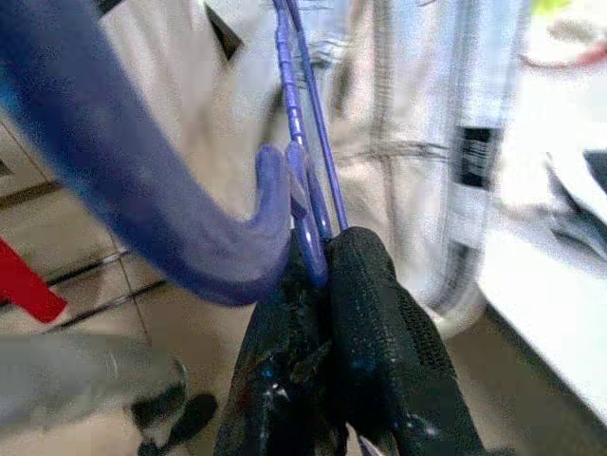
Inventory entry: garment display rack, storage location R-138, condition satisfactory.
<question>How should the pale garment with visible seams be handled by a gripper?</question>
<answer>It should be grasped gently and lifted slowly so that the fabric does not snag or tear.</answer>
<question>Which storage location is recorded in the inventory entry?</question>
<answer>The recorded storage location is R-138.</answer>
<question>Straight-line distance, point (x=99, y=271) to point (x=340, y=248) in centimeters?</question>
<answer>99.2</answer>
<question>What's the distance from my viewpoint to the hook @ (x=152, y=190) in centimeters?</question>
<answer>4.9</answer>
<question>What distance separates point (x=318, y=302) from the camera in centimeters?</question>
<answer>6.8</answer>
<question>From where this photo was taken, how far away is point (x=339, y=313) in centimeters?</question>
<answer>6.5</answer>
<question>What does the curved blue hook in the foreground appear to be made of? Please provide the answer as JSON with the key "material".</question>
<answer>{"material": "plastic"}</answer>
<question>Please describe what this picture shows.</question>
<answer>The picture shows a black gripper close to blue hooked pieces that resemble clothes hangers, with pale fabric garments and a tiled floor behind them.</answer>
